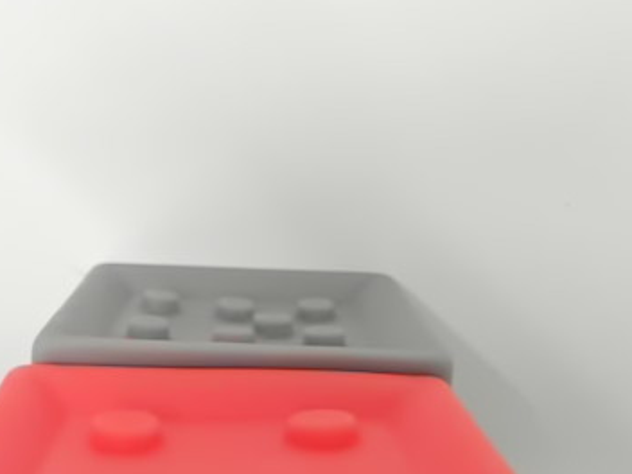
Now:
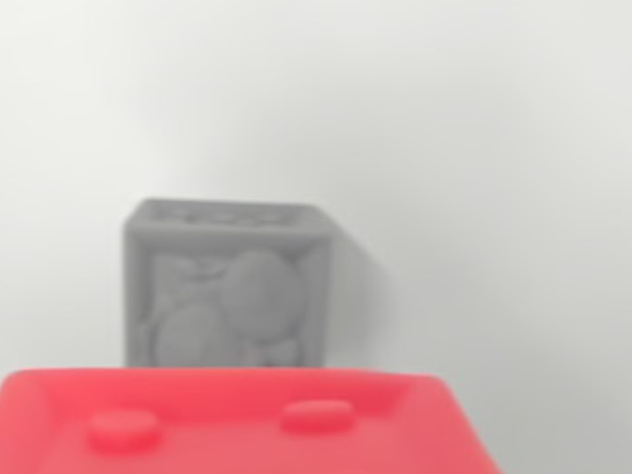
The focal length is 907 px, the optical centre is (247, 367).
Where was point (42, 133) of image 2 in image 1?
out of view
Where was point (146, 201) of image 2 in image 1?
[97, 271]
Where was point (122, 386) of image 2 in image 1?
moved
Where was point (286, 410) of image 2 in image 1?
moved
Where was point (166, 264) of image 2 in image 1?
hidden
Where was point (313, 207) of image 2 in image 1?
[385, 278]
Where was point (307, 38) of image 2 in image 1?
out of view
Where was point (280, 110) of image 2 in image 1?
[332, 112]
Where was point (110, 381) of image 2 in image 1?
moved
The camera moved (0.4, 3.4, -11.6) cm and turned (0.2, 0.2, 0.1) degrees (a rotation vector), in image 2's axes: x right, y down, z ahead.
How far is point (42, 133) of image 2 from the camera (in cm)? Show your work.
In image 1: out of view, so can't triangulate
Depth by eye ≈ 27.5 cm
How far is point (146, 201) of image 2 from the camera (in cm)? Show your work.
In image 1: (97, 271)
Lens distortion: small
Without the rotation = (97, 271) rotated by (-0.2, -0.2, -0.1) degrees = (94, 274)
Shift in y = 274 - 201 = 73 px
Pixels from centre = 274 - 367 = -93 px
Depth = (focal length × move down - pixels from centre × move ahead) / shift = (907 × 3.4 - (-93) × (-11.6)) / 73 = (3083.8 - 1078.8) / 73 = 2005 / 73 = 27.5 cm
